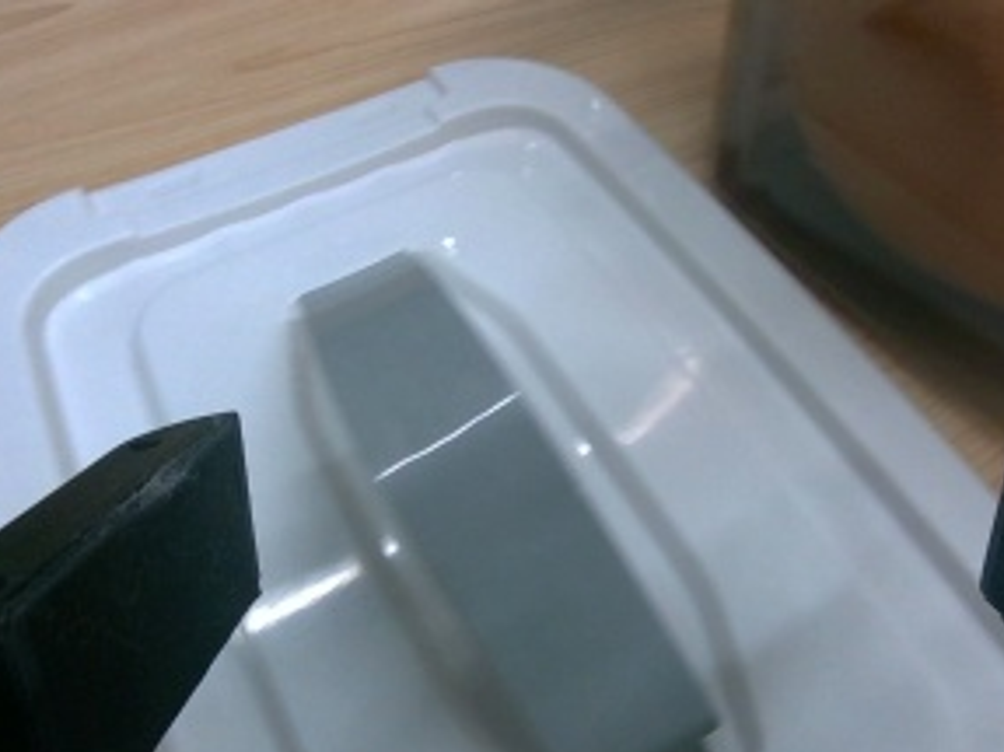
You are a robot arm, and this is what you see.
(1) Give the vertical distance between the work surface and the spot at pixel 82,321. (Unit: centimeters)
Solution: ~0.0 cm
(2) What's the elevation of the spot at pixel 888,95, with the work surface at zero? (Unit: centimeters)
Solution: ~4.0 cm
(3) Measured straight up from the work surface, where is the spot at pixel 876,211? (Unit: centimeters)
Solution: ~1.5 cm
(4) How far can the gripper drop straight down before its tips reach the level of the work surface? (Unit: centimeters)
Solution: ~4.3 cm
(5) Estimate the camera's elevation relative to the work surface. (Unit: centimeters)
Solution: ~14.4 cm
